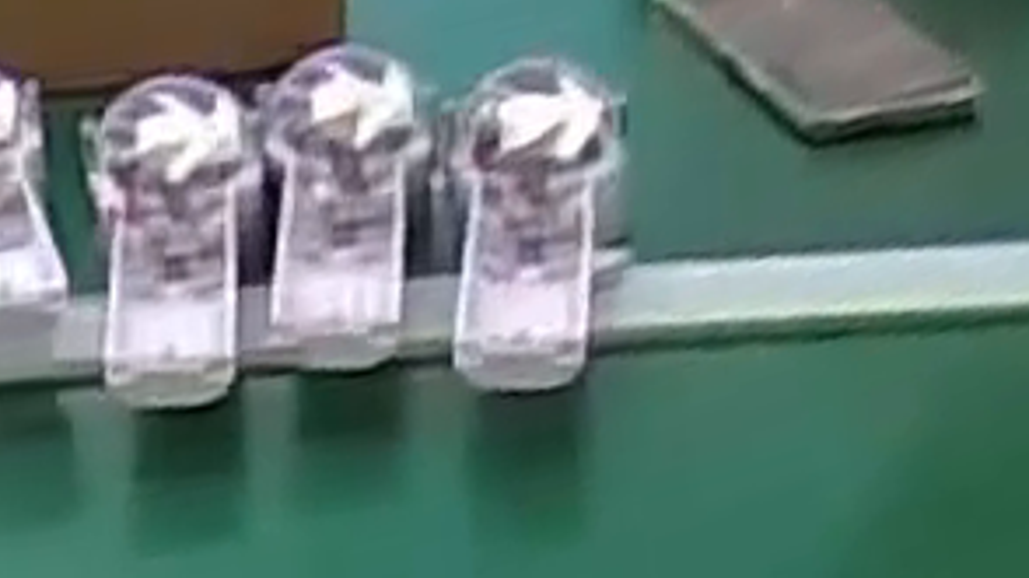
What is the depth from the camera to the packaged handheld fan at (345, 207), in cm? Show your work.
Edge pixels: (345, 43), (345, 370)
Real size parallel to the image plane: about 11.5 cm
Size in pixels = 370 - 43 = 327 px
Focal length: about 2370 px
Distance = focal length * real size / size in pixels = 2370 * 11.5 / 327 = 83.3 cm
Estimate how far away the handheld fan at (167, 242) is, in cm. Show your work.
Edge pixels: (177, 75), (177, 409)
Real size parallel to the image plane: about 11.8 cm
Size in pixels = 409 - 75 = 334 px
Distance = focal length * real size / size in pixels = 2370 * 11.8 / 334 = 83.7 cm
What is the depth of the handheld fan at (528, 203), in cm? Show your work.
Edge pixels: (538, 57), (538, 391)
Real size parallel to the image plane: about 11.5 cm
Size in pixels = 391 - 57 = 334 px
Distance = focal length * real size / size in pixels = 2370 * 11.5 / 334 = 81.6 cm
